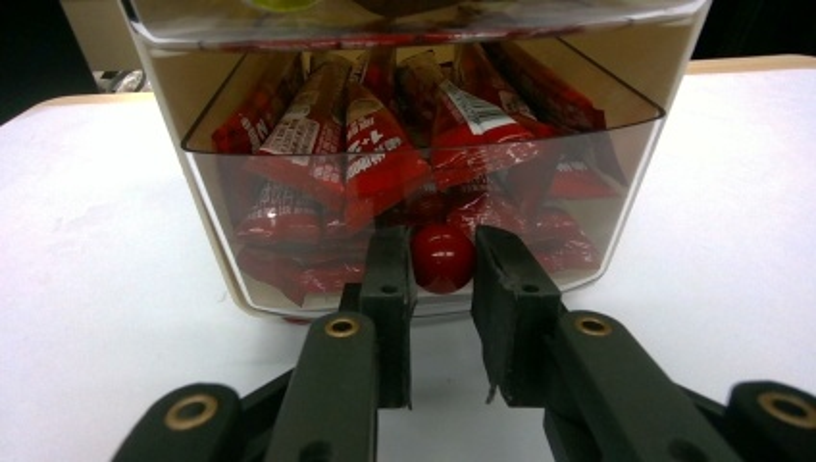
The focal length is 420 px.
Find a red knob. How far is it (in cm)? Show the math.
Pixel: (443, 258)
Edges: (442, 224), (442, 293)
Size in the image = 293 - 224 = 69 px
Real size ≈ 1.5 cm
Depth = focal length * real size / size in the image = 420 * 1.5 / 69 = 9.1 cm
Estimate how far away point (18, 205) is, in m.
0.227
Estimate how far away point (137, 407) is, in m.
0.135
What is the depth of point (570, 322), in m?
0.071
